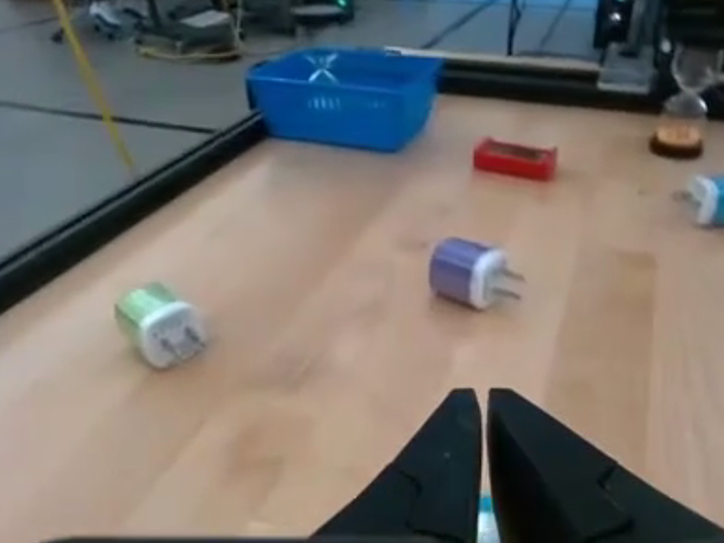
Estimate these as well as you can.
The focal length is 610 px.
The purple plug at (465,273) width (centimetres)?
3.6 cm
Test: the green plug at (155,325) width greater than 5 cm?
no
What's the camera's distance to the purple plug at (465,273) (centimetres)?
32.7 cm
